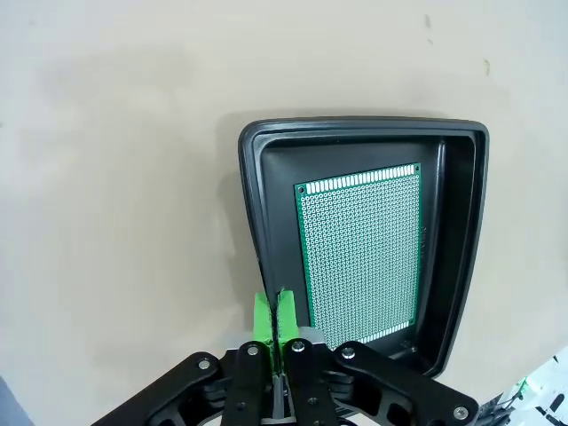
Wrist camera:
Input: i need the depth for the surface at (138, 414)
a. 2.8 inches
b. 4.9 inches
c. 1.6 inches
Output: a
Input: Estimate the camera's range to the BCB near (360, 254).
a. 9.7 inches
b. 6.7 inches
Output: b
Input: Figure out whether the surface at (14, 234) or the surface at (72, 396) is nearer the camera.
a. the surface at (72, 396)
b. the surface at (14, 234)
Output: b
Input: Distance of the tray near (462, 222) from the lens?
a. 6.5 inches
b. 10.9 inches
Output: a
